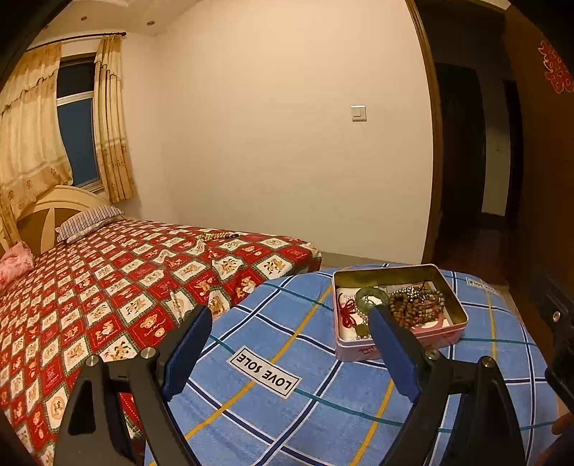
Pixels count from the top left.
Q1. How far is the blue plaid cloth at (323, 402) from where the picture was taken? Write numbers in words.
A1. eight inches

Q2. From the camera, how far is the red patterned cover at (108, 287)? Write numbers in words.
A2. nineteen inches

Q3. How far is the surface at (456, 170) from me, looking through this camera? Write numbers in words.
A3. seventy-eight inches

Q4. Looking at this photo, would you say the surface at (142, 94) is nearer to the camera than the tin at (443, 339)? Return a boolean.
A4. false

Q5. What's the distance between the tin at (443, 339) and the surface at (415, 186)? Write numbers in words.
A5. forty-five inches

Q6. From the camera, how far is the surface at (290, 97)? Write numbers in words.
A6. forty-seven inches

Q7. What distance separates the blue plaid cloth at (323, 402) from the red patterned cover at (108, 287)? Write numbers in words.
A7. twenty-five inches

